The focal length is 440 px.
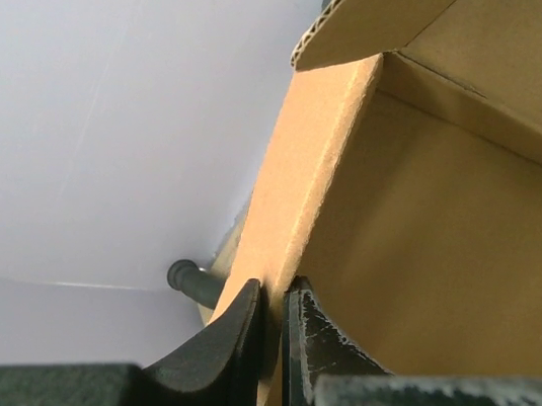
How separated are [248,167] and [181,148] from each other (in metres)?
0.105

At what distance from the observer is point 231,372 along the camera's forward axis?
7.8 centimetres

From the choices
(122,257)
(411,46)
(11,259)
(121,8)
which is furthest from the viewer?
(122,257)

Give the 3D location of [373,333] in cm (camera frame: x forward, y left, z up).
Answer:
(22.8, -5.5, -7.0)

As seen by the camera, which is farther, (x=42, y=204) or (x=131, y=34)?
(x=42, y=204)

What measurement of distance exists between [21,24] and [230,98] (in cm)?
23.3

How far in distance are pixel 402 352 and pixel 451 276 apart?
1.99 inches

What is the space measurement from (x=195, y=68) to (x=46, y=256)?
34.9 centimetres

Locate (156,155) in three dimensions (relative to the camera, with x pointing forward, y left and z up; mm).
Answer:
(592, 151, 63)

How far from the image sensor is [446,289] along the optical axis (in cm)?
23.6

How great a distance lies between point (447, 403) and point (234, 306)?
0.086 metres

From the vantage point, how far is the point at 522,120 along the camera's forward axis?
163 mm

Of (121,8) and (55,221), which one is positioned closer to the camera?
(121,8)

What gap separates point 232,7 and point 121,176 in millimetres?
262

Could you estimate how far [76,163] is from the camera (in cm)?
56.4

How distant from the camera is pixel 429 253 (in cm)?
22.6

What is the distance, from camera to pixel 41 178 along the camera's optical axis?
1.844 ft

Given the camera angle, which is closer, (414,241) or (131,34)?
(414,241)

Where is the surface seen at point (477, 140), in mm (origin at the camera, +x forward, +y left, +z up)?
(208, -102, 31)

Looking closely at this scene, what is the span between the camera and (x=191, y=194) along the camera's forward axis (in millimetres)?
655

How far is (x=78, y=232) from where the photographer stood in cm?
63.3

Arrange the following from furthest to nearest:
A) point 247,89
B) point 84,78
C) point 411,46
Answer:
point 247,89
point 84,78
point 411,46

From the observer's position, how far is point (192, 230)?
27.61 inches
